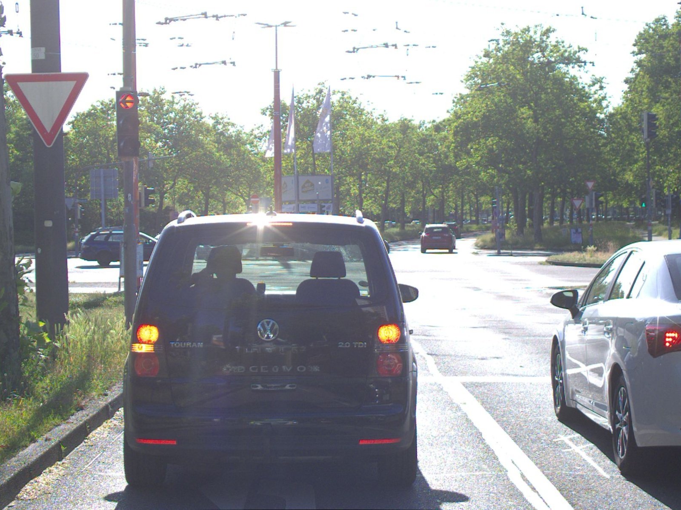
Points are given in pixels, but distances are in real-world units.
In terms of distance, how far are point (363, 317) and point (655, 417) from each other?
1918 mm

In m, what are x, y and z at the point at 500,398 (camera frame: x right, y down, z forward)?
(1.46, 1.31, 13.38)

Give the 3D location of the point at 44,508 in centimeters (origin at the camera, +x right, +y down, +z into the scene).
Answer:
(-162, 139, 798)

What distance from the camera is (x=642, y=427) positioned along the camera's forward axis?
8.76 metres

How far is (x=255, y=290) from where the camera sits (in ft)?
31.7

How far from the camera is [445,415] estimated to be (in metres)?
12.0

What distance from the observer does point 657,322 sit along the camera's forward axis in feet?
28.3

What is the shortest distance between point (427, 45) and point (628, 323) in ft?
98.8

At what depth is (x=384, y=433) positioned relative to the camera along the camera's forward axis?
7960 mm

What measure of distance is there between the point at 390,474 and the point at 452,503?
499mm

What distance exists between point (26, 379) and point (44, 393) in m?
0.21

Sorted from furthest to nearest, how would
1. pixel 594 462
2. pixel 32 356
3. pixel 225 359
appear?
pixel 32 356 → pixel 594 462 → pixel 225 359

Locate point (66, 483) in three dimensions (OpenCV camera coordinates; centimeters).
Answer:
(-167, 138, 883)

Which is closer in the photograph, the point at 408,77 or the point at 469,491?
the point at 469,491

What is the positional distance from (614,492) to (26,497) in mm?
3421

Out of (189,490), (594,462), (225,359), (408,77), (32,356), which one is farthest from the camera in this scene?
(408,77)

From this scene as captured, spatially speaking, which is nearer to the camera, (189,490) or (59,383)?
(189,490)

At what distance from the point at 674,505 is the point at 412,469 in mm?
1481

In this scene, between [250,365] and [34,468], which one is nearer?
[250,365]

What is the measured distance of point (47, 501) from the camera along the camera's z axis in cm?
817

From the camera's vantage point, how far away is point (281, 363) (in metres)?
8.00

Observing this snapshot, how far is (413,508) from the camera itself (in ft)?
26.6

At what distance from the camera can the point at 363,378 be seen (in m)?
7.97
